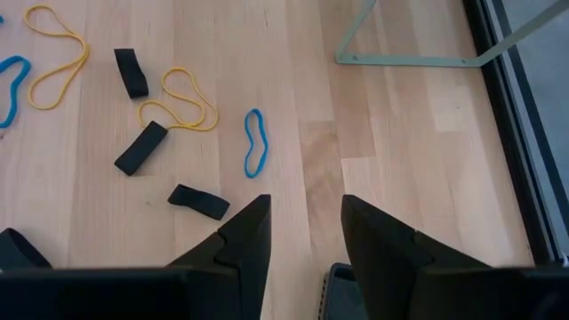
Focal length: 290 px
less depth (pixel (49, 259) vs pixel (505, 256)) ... Pixel (49, 259).
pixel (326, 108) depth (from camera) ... 0.356 meters.
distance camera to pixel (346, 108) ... 0.362 meters.
